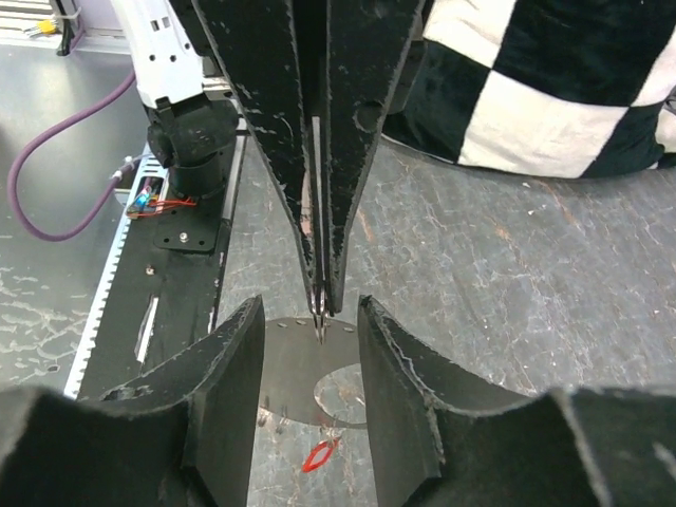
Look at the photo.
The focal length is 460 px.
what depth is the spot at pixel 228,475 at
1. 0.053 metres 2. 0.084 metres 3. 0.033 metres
2
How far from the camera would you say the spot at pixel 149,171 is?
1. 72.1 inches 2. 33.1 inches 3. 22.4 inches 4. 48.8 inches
3
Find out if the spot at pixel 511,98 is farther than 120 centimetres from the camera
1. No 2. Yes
1
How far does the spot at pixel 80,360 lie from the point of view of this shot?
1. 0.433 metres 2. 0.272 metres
1
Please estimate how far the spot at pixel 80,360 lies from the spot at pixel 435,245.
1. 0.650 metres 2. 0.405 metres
2
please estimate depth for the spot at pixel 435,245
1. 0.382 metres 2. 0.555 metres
2
